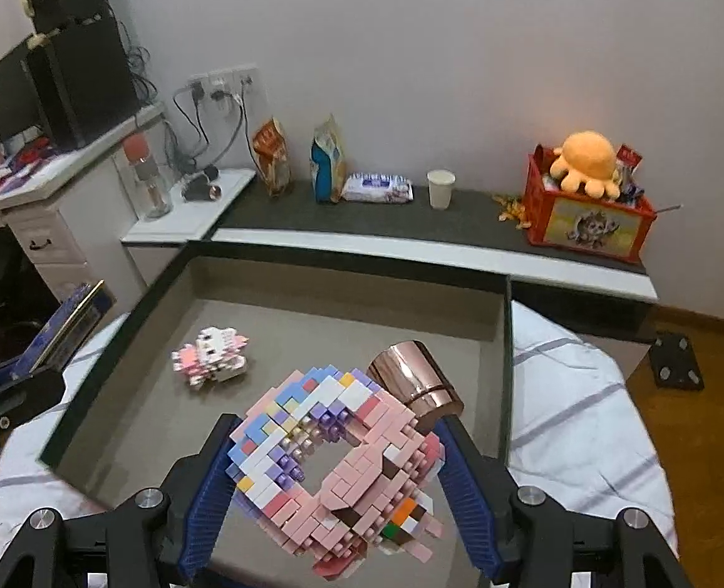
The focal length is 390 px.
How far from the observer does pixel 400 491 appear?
3.39 inches

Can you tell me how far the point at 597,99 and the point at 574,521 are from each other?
1103mm

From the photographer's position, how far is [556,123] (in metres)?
0.884

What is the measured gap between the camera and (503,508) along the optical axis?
6.9cm

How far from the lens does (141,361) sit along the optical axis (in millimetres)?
277

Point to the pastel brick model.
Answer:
[337, 461]

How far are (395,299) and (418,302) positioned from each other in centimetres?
1.9

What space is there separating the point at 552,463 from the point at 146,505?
0.793 feet

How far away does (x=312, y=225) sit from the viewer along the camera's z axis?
98.1cm

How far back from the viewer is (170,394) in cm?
27.0

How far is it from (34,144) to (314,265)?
1461 mm

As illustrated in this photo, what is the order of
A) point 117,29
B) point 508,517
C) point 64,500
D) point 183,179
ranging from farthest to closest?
point 183,179 > point 117,29 > point 64,500 > point 508,517

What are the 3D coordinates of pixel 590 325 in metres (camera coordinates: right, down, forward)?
(0.565, 0.067, 0.830)

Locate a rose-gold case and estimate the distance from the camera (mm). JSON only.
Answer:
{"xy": [416, 382], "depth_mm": 218}

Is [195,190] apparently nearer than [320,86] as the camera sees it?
No

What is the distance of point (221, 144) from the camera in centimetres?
113.1

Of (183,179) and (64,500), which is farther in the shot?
(183,179)

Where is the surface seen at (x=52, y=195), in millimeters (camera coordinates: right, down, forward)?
(-772, -272, 725)

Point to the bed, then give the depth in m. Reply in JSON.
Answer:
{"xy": [576, 398], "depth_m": 0.249}

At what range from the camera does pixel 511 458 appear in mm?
226
